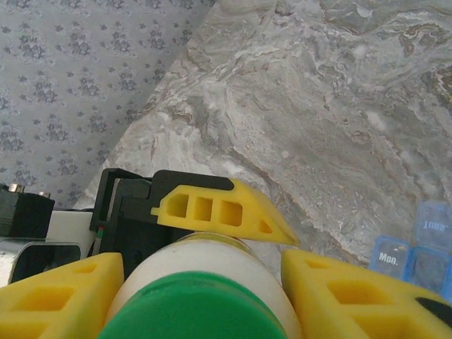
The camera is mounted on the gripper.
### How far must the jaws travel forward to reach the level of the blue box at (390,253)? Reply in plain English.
The blue box at (390,253) lies ahead of the gripper tips, along the gripper axis, by 14.5 cm.

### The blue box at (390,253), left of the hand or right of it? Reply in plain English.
In the photo, the blue box at (390,253) is found to the right of the gripper.

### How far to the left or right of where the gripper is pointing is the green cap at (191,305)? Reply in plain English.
Taken left-right from the claw, the green cap at (191,305) is located 0.2 cm to the left.

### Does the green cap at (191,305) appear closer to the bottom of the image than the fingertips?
Yes.

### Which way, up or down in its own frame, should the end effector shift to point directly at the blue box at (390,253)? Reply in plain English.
For pointing at the blue box at (390,253), the required vertical shift in the end effector's frame is down.

